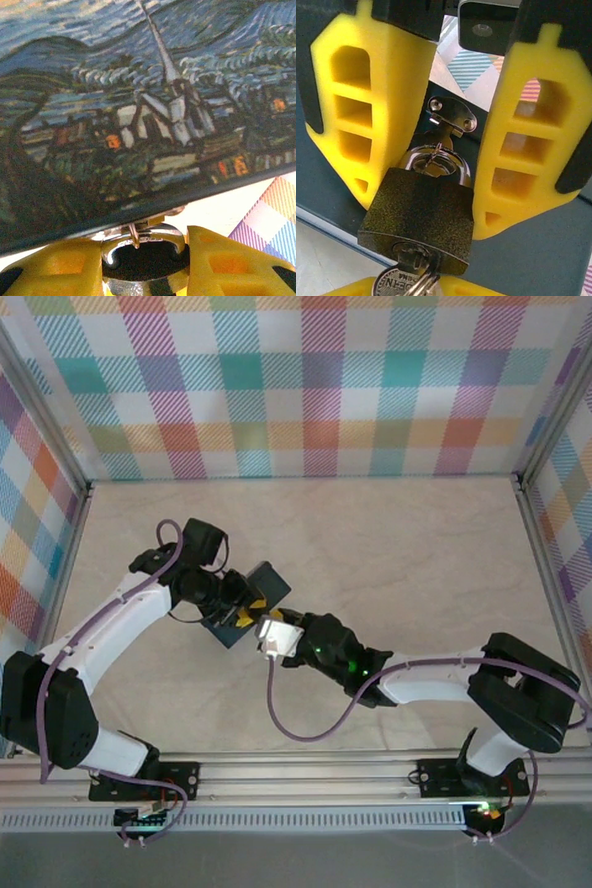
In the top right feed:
How much should the claw move across and up or down to aim at the silvery hasp at column 453, row 115?
1) 2cm right; 4cm up 2) 2cm right; 4cm down
Answer: 1) 2cm right; 4cm up
